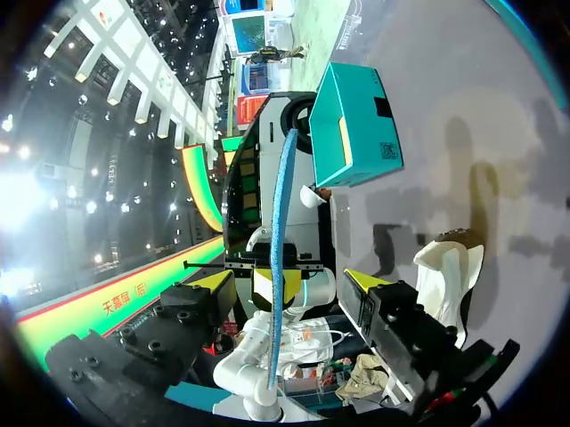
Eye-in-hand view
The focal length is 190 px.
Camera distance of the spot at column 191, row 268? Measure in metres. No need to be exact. Roughly 6.45 m.
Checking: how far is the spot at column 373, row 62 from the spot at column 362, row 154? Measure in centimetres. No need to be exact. Roughly 32 cm.
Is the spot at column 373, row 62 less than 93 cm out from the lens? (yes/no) Yes.
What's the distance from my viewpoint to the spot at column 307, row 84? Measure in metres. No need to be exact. Roughly 3.99 m.
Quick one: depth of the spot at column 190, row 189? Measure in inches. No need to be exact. Roughly 266 in.
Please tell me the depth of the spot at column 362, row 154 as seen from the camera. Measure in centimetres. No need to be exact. Roughly 37 cm.
